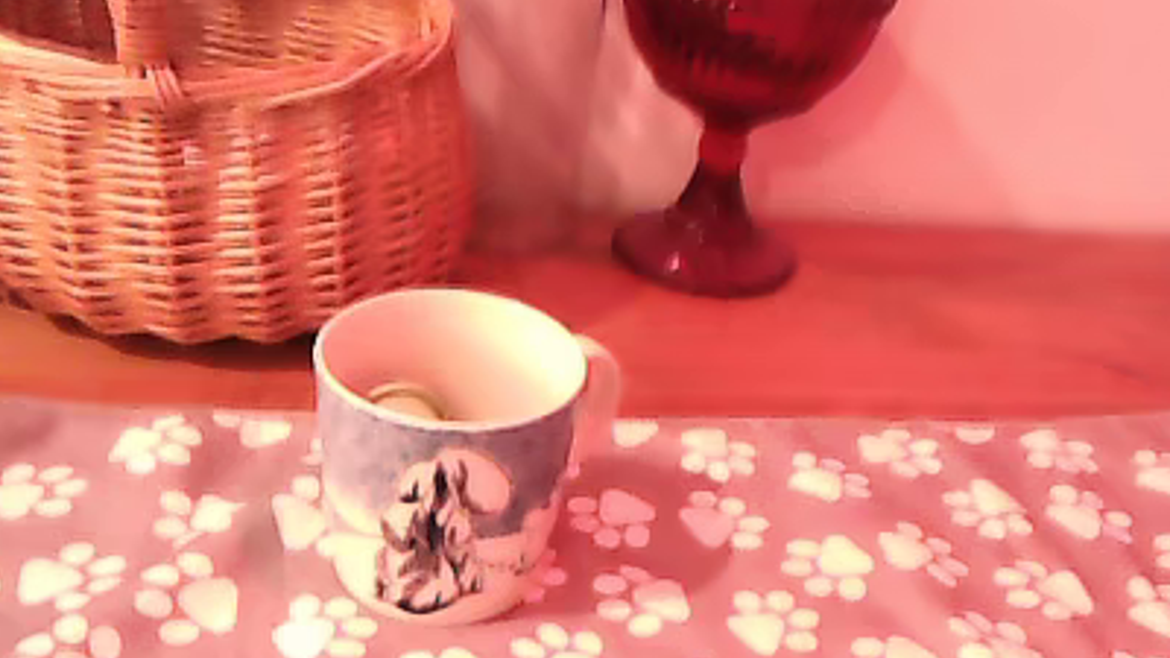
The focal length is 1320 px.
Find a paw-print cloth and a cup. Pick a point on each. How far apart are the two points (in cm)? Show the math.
Paw-print cloth: at (1010, 641), depth ≈ 43.9 cm
Cup: at (443, 445), depth ≈ 37.4 cm
Difference across the image ≈ 19.4 cm
Depth difference = 43.9 - 37.4 = 6.5 cm
Total distance = √(difference across the image² + depth difference²) = √(19.4² + 6.5²) = 20.5 cm
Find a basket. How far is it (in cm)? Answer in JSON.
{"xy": [176, 141], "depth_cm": 46.8}
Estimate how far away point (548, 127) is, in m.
0.671
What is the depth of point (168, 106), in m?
0.457
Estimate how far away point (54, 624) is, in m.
0.401
